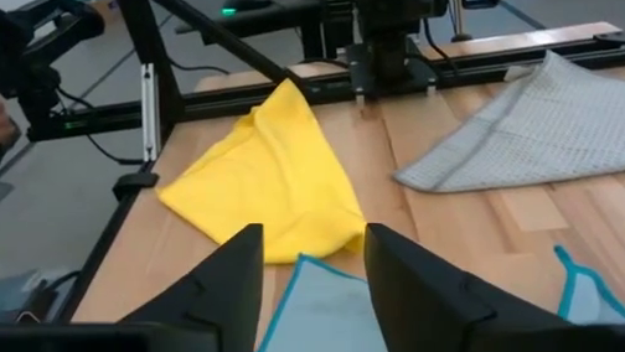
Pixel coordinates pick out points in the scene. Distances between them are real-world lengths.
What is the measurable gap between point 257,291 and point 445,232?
1.118 ft

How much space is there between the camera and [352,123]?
587 mm

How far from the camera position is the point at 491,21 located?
3.290 metres

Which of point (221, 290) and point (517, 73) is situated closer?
point (221, 290)

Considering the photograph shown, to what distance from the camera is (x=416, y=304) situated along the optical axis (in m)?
0.078

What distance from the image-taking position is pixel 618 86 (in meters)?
0.565

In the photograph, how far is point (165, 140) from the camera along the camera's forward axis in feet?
2.064

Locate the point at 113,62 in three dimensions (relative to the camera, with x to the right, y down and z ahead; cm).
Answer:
(-170.7, -97.1, 328.9)

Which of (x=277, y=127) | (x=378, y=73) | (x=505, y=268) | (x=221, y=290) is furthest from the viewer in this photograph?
(x=378, y=73)

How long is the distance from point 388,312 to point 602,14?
3.871m

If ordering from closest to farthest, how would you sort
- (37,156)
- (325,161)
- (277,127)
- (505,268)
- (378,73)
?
(505,268), (325,161), (277,127), (378,73), (37,156)

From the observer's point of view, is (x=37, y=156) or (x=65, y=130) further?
(x=37, y=156)

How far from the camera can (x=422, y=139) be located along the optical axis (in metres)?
0.532

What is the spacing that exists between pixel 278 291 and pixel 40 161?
2.439 metres

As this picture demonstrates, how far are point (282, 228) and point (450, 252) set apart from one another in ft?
0.538

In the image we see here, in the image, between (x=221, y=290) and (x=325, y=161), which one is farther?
(x=325, y=161)

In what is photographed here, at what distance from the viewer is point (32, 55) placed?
22.49 inches

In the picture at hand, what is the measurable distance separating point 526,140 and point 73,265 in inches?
21.64

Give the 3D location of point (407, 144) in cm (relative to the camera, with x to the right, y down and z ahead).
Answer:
(12.1, -4.1, 52.8)

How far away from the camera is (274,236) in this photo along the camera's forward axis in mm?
408

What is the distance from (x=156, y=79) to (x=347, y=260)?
43.9cm

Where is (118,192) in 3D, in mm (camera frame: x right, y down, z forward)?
(-263, 23, 523)

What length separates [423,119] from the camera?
57.2 centimetres
